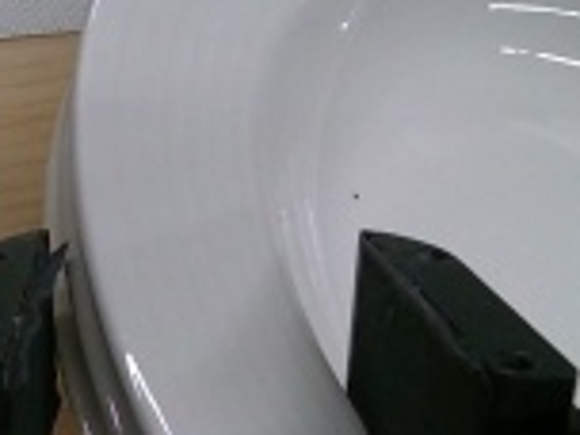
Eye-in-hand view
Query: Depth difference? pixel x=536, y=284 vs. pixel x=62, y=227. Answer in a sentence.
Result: Subtracting the depth of pixel x=62, y=227 from that of pixel x=536, y=284 gives 0.078 m.
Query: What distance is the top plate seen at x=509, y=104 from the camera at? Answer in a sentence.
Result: From where the picture was taken, the top plate seen at x=509, y=104 is about 0.193 m away.
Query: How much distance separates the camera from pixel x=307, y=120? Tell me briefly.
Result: The z-distance from the camera to pixel x=307, y=120 is 0.142 m.
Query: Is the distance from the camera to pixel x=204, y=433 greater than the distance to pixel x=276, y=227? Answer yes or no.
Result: no
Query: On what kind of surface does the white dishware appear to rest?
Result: It appears to rest on a light brown wooden surface.
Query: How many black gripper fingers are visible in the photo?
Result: Two black gripper fingers are visible.
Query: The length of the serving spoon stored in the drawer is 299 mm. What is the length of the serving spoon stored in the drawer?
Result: The serving spoon is 299 mm long.
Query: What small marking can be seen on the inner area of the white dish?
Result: A small dark speck.
